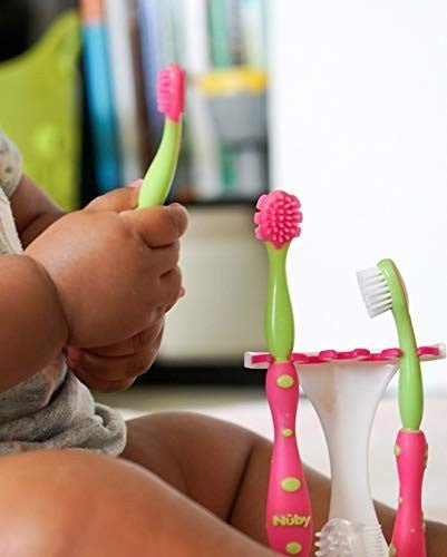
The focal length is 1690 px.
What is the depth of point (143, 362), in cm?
71.0
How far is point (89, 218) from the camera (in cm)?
62.1
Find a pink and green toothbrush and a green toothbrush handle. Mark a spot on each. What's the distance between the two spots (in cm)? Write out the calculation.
Pink and green toothbrush: pixel (168, 138), depth ≈ 61.5 cm
Green toothbrush handle: pixel (407, 349), depth ≈ 61.7 cm
Offset in the image plane ≈ 11.6 cm
Depth offset = 61.7 - 61.5 = 0.2 cm
Distance = √(offset in the image plane² + depth offset²) = √(11.6² + 0.2²) = 11.6 cm
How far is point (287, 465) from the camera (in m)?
0.60
